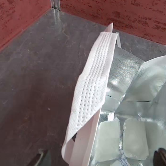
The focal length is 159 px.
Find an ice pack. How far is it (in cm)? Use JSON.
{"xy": [134, 137], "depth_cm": 40.4}
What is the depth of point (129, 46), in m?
0.685
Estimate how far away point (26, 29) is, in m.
0.679
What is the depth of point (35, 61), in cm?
57.6
